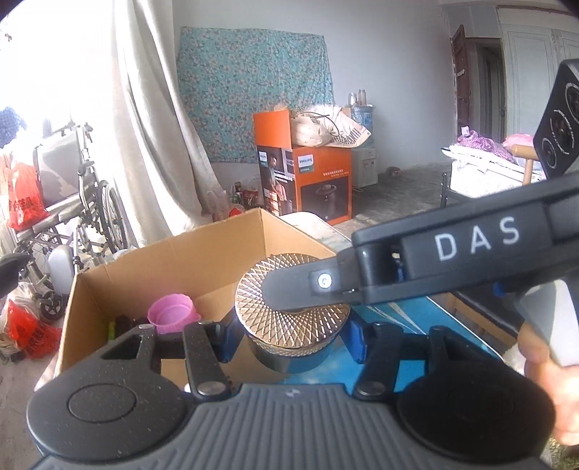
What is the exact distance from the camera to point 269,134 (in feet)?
5.05

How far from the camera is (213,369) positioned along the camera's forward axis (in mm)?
67

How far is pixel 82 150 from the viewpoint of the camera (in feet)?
4.03

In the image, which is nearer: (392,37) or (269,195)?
(269,195)

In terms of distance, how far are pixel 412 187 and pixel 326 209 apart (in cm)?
115.0

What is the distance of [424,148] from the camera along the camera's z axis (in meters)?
2.88

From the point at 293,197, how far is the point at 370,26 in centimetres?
220.3

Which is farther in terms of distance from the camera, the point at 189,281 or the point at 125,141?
the point at 125,141

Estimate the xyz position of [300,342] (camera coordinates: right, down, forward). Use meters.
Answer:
(0.004, 0.043, 0.115)

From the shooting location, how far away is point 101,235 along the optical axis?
123.9 cm

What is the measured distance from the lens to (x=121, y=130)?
1009 mm

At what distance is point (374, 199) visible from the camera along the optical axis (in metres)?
2.08

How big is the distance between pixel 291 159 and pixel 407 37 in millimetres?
2507

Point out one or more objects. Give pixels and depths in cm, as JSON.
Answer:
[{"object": "blue sea-print table", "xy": [427, 318], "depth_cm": 33.7}, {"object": "open brown cardboard box", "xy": [173, 267], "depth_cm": 38.5}, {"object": "gold diamond-patterned lid", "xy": [289, 325], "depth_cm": 11.9}, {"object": "pink plastic cap", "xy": [172, 312], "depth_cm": 38.1}]

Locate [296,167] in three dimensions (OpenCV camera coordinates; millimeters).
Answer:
(20, -430, 1438)

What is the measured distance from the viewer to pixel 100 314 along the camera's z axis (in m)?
0.33

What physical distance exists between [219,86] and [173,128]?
82.1 cm

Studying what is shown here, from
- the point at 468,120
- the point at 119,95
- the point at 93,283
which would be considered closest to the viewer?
the point at 93,283
